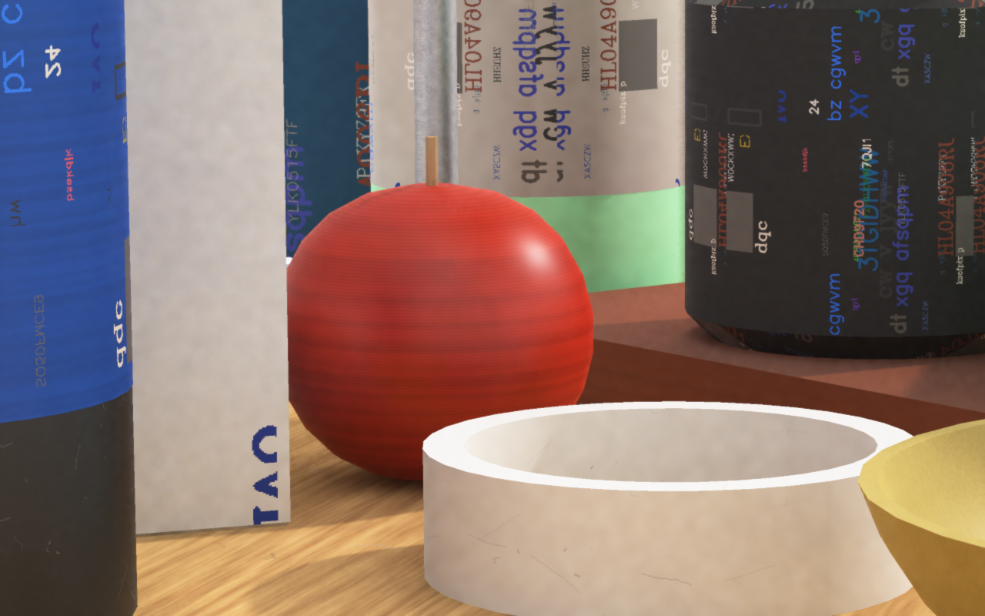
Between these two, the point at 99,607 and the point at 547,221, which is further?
the point at 547,221

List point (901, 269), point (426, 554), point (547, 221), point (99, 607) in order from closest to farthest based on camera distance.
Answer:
point (99, 607) < point (426, 554) < point (901, 269) < point (547, 221)

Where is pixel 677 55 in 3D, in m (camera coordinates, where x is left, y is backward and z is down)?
(-0.049, -0.929, -0.067)

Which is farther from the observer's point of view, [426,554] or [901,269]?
[901,269]

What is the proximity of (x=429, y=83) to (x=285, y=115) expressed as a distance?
0.589 ft

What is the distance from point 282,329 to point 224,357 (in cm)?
1.3

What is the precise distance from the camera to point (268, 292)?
0.688 metres

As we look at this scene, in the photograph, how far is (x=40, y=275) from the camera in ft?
1.922

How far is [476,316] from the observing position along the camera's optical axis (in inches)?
27.93

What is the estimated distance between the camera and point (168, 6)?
674 mm

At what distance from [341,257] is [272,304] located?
3.3 cm

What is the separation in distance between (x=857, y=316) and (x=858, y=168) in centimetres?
3.3

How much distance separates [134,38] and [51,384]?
0.105m

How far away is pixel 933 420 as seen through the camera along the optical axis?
73.3 cm

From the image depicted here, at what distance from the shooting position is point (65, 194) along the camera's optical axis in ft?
1.932

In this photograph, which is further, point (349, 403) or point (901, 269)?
point (901, 269)

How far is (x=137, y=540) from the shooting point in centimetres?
68.4

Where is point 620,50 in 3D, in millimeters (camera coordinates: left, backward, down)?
(-33, -913, -67)

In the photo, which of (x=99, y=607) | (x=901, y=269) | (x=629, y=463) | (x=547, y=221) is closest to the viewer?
(x=99, y=607)

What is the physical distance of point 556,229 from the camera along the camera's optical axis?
0.913 metres

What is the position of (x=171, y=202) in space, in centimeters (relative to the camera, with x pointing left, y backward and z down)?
(6.2, -67.9, -2.0)

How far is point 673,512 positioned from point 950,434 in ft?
0.183

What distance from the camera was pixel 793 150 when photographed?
0.783 meters
